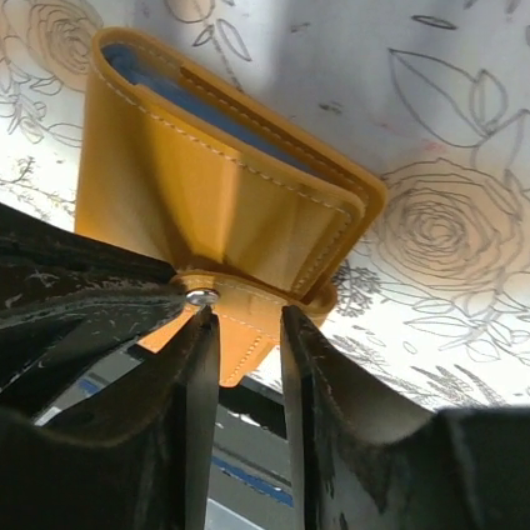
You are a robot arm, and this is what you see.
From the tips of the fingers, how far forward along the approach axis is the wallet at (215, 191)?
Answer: 1.0 centimetres
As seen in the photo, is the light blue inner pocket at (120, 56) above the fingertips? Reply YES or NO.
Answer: YES
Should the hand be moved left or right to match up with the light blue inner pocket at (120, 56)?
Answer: Left
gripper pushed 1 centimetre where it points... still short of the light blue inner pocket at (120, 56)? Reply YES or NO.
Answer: YES
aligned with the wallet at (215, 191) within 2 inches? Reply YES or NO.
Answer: YES
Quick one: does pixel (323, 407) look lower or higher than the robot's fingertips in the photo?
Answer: Lower
